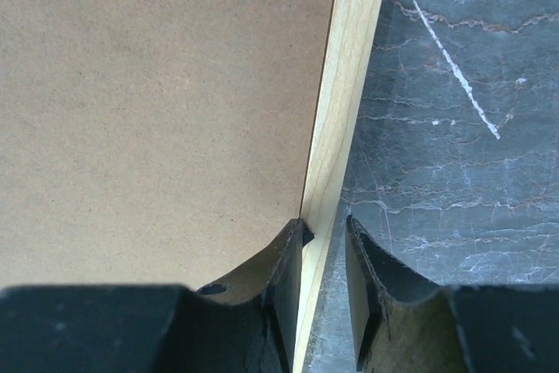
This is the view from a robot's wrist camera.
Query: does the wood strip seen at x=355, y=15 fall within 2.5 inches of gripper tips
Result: No.
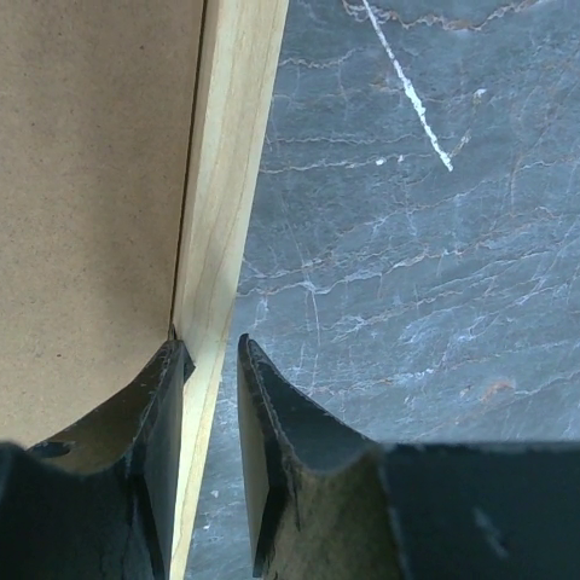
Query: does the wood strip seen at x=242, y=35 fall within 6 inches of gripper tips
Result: Yes.
